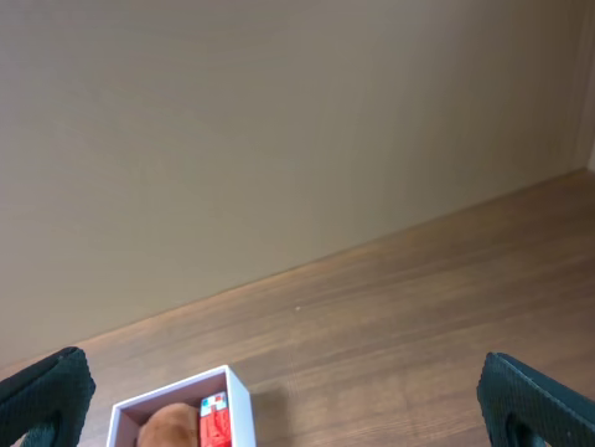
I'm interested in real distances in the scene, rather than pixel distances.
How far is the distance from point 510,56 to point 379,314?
46.3 centimetres

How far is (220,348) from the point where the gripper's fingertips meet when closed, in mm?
686

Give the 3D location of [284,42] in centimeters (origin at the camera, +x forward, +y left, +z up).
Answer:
(56.8, 1.9, 25.6)

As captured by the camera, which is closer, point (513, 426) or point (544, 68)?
point (513, 426)

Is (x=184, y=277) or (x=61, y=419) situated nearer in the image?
(x=61, y=419)

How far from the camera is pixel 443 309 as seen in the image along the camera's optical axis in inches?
26.01

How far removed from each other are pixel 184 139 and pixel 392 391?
1.618 ft

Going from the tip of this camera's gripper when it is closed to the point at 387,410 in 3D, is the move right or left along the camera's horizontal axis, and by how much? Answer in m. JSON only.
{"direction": "right", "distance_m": 0.129}

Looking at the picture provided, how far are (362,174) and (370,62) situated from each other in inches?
7.69

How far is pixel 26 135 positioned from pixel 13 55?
0.385 feet

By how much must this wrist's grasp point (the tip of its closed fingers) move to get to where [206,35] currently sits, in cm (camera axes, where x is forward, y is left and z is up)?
(44.9, 12.2, 29.2)

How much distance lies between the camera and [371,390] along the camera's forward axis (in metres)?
0.596

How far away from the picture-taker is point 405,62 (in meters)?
0.616

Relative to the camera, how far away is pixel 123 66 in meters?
0.550

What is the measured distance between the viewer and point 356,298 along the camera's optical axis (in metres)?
0.729

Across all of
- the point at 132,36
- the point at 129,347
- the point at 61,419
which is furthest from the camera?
the point at 129,347

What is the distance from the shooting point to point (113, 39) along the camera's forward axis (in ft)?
1.731

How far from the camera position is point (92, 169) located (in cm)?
63.5

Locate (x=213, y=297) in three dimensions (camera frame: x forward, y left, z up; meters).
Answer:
(0.841, 0.176, -0.155)

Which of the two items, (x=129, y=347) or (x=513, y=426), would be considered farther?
(x=129, y=347)

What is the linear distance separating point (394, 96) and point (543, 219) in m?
0.361

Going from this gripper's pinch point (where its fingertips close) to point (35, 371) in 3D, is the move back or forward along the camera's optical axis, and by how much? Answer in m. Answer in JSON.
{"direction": "back", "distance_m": 0.020}

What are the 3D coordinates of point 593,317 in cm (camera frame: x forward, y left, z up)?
(58.2, -42.0, -13.3)

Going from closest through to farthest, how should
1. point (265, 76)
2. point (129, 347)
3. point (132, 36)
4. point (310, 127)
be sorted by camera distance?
point (132, 36) < point (265, 76) < point (310, 127) < point (129, 347)

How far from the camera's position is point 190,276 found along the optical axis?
0.806m

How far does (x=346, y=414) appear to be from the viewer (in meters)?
0.581

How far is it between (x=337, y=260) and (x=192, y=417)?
0.393 m
